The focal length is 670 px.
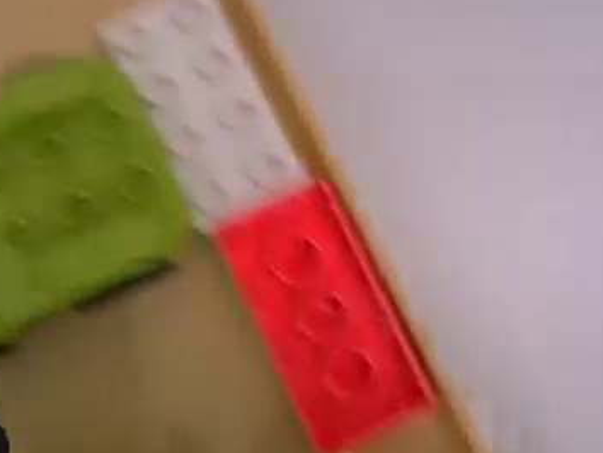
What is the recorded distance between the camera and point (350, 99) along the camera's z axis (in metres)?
0.19

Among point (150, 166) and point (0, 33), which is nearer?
point (150, 166)

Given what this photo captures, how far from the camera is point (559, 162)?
186mm

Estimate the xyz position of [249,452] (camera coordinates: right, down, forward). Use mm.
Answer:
(-14, 62, 186)

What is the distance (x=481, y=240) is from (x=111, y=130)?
0.343ft

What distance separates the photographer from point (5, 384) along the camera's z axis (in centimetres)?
19.1

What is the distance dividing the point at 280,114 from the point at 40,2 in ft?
0.26

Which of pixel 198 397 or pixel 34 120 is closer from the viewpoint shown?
pixel 34 120

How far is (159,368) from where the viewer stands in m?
0.19

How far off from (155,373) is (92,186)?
0.184 ft

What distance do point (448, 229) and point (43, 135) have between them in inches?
4.37

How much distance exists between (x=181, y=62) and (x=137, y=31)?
15 millimetres

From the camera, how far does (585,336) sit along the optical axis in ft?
0.60

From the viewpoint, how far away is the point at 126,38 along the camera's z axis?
18.0 cm

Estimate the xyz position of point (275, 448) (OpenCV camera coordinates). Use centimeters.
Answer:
(-0.7, 6.1, 18.5)

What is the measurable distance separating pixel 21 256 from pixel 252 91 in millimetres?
73

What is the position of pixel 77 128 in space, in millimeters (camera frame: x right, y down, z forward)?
(-57, -25, 169)

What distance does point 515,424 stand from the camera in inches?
7.27

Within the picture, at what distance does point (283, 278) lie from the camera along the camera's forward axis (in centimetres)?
17.3

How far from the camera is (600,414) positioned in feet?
0.60
